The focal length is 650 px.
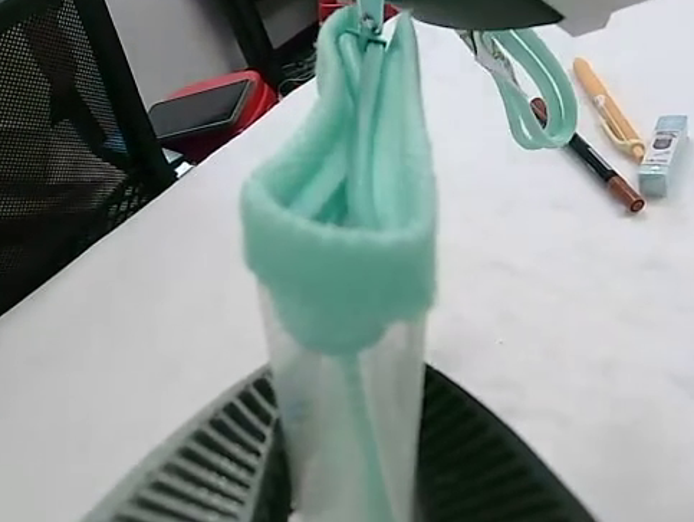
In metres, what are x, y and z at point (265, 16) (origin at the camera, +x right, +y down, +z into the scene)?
(-0.266, -0.795, 2.096)

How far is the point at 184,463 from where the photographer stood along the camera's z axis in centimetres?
10.0

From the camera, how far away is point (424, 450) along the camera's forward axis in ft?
0.348

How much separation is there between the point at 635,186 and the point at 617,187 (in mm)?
14

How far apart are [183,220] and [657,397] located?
378 millimetres

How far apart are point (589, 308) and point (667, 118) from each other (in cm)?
14.8

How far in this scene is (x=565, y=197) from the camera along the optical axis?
1.273 ft

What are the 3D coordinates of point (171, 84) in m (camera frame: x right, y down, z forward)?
(-0.582, -0.587, 2.159)

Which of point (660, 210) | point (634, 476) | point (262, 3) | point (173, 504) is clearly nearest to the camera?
point (173, 504)

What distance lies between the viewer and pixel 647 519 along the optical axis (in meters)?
0.241

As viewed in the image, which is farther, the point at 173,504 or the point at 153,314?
the point at 153,314

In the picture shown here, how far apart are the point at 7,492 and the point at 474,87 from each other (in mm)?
429

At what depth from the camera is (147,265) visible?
49.7 centimetres

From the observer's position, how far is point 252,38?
6.890 ft

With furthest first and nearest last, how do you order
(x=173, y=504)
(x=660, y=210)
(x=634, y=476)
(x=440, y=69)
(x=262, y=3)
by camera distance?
1. (x=262, y=3)
2. (x=440, y=69)
3. (x=660, y=210)
4. (x=634, y=476)
5. (x=173, y=504)

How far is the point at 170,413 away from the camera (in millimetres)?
370

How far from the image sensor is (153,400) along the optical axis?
0.383 meters

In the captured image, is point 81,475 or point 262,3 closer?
point 81,475

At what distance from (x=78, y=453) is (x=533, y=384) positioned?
253 millimetres

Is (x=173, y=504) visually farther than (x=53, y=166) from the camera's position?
No

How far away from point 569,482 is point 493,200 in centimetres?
19.5

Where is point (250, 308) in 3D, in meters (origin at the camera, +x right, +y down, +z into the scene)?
(-0.061, 0.030, 0.414)

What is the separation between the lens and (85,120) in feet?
2.201
